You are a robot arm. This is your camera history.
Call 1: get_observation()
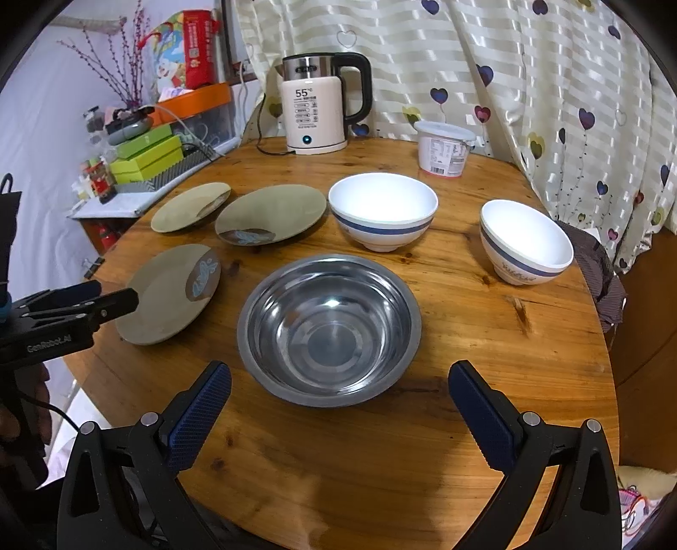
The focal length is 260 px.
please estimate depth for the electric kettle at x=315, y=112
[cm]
45.5
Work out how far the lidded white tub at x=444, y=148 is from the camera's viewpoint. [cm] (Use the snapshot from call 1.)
37.4
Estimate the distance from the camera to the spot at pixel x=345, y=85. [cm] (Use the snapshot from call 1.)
44.5
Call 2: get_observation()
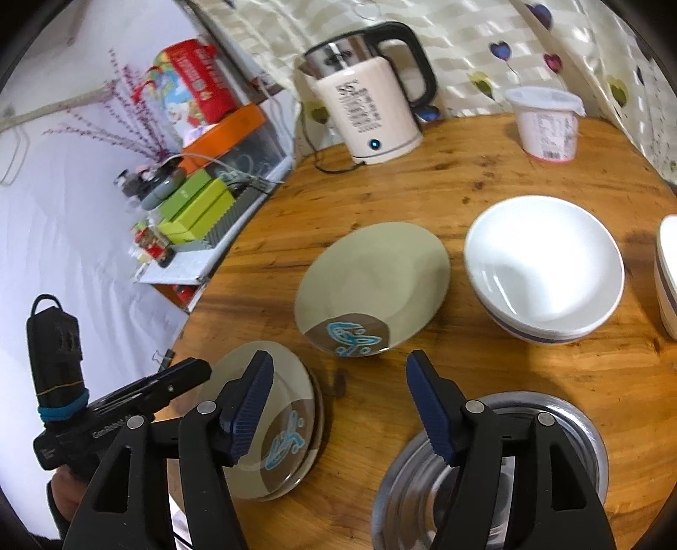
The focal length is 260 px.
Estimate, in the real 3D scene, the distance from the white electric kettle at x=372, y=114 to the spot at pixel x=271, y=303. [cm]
32.8
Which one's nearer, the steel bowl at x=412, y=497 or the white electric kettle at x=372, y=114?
steel bowl
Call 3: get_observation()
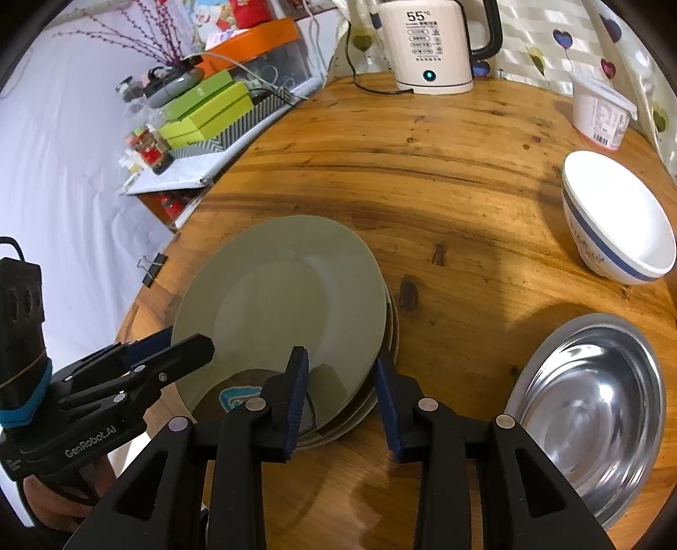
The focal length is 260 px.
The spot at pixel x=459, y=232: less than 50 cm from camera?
Yes
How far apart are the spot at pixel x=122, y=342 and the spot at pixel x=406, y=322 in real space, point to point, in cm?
34.6
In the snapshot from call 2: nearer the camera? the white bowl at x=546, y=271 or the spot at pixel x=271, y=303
white bowl at x=546, y=271
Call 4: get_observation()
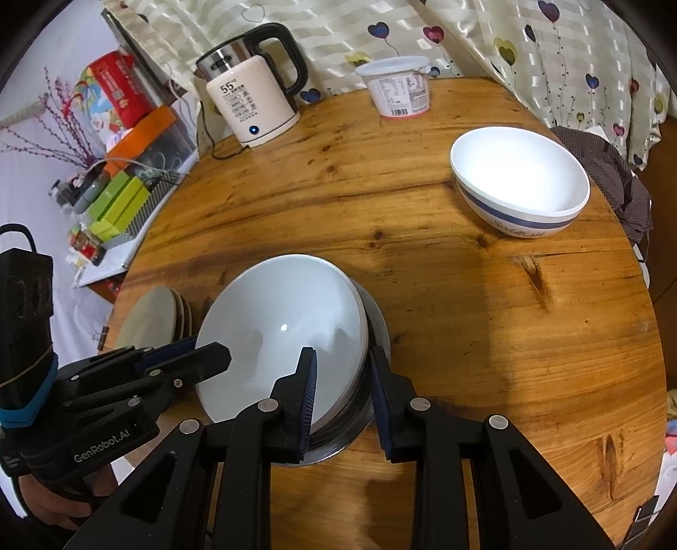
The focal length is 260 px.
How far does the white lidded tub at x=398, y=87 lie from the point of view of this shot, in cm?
28.0
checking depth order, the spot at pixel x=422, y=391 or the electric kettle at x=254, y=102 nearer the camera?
spot at pixel x=422, y=391
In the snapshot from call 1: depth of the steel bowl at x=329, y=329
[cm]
21.2
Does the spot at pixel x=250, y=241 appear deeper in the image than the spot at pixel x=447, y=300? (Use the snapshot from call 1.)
Yes
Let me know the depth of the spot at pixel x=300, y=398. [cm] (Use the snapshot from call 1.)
14.0
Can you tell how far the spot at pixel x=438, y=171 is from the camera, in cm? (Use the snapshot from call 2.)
32.2
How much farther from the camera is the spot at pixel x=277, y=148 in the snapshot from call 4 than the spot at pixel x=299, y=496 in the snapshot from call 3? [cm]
28.5
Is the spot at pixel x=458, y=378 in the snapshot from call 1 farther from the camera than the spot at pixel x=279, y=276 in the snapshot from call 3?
No
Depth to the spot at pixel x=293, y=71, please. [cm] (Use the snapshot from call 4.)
40.3
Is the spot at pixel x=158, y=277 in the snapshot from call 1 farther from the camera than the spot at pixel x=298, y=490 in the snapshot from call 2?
Yes
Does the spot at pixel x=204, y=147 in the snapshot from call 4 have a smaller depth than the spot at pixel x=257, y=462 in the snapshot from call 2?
No
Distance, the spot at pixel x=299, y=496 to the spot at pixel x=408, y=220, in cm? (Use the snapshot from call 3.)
21.7
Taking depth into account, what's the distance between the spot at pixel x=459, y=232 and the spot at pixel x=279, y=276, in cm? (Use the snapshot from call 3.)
13.8
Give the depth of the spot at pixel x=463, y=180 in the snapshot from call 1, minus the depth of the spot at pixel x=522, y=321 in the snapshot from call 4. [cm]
27.2
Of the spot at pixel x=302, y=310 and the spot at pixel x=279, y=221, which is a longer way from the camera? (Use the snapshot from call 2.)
spot at pixel x=279, y=221
